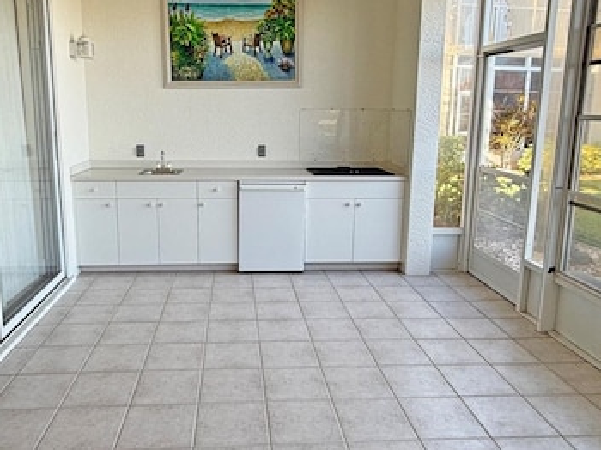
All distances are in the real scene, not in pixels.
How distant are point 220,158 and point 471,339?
2.59 metres

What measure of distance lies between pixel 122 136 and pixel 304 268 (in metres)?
2.01

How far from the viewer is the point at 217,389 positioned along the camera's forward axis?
7.97 feet

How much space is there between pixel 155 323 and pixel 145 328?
9 cm

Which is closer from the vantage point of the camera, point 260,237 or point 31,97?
point 31,97

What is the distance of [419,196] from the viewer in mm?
4076

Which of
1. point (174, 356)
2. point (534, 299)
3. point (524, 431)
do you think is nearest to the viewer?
point (524, 431)

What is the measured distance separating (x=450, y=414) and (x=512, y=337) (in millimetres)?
1046

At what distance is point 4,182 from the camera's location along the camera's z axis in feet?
9.19

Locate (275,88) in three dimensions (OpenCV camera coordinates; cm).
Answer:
(-23, -123, 437)

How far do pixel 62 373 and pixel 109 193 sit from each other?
5.68 ft

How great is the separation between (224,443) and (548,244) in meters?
2.28

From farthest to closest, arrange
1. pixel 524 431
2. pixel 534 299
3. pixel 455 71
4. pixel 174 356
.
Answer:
pixel 455 71 → pixel 534 299 → pixel 174 356 → pixel 524 431

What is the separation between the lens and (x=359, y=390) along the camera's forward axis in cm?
248

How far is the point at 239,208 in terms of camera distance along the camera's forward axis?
3998mm

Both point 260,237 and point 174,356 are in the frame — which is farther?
point 260,237

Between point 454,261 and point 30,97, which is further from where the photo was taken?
point 454,261

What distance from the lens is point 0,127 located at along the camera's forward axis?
2.75 m

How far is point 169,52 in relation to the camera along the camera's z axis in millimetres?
4182

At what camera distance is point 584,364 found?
2840mm

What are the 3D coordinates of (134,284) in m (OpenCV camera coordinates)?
(-1.32, 0.46, 3.84)

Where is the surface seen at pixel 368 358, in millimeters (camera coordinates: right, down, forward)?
(369, 736, 2809)

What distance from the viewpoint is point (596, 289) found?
285cm
